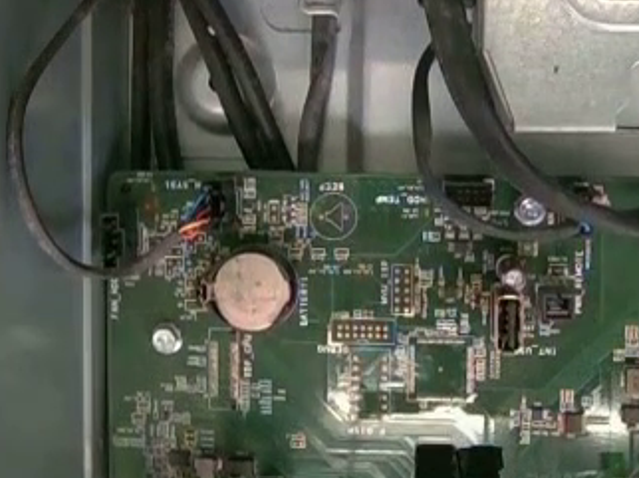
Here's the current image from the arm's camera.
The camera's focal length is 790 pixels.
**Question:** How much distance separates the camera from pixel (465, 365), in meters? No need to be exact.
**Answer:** It's roughly 0.20 meters from the lens.

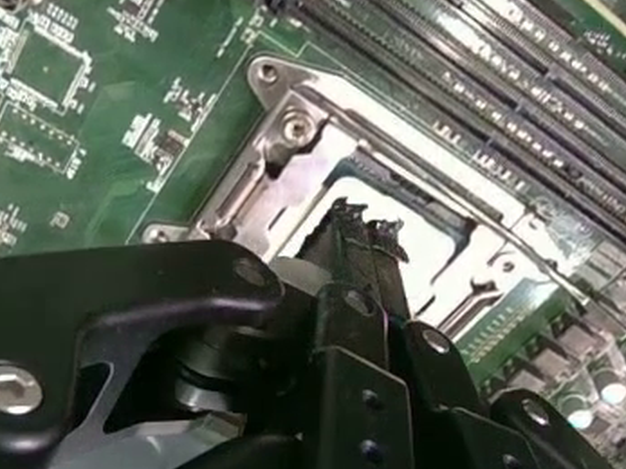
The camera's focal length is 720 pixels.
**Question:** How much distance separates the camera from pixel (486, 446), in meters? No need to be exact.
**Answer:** It's roughly 0.09 meters from the lens.

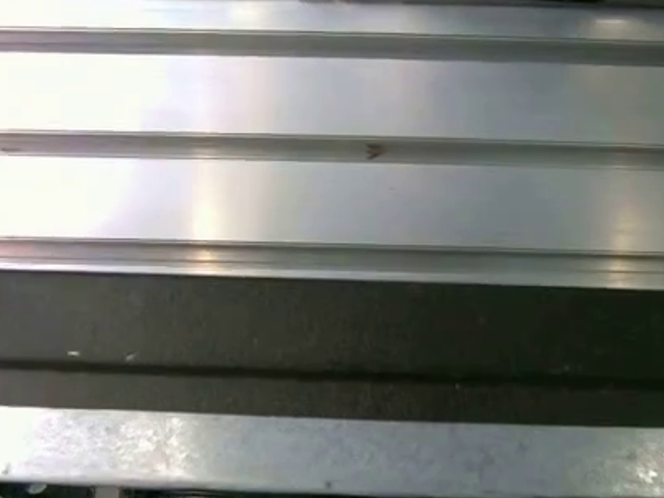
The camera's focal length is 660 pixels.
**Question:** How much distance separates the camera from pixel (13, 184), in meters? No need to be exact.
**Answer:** It's roughly 0.25 meters from the lens.

